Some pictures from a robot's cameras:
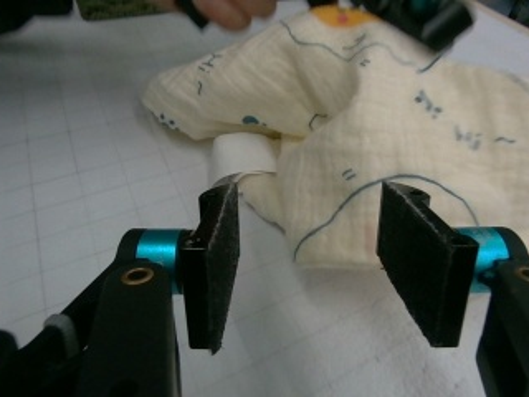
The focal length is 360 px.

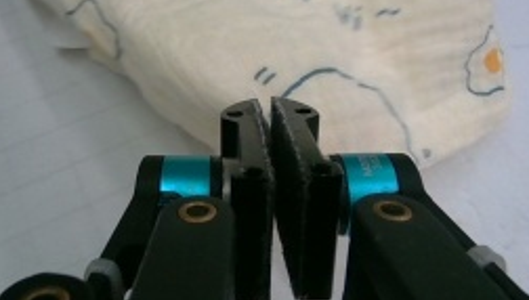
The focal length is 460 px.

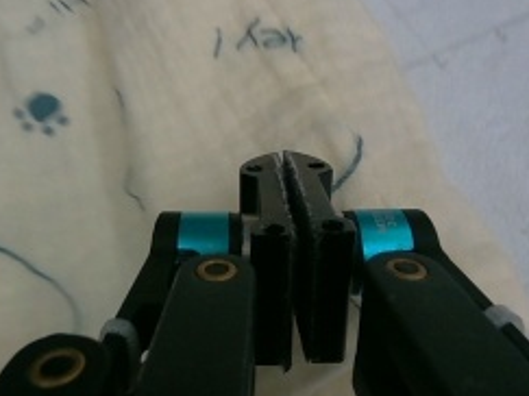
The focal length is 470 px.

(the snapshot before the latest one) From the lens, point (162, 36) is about 7 in away.
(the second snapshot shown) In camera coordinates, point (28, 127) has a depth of 7 in.
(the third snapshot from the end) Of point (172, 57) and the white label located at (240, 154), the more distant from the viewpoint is point (172, 57).
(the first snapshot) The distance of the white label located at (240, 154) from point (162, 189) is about 2 in.
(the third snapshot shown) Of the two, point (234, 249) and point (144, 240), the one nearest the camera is point (234, 249).
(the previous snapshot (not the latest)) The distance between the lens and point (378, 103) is 7 in.
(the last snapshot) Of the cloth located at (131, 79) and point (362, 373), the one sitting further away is the cloth located at (131, 79).
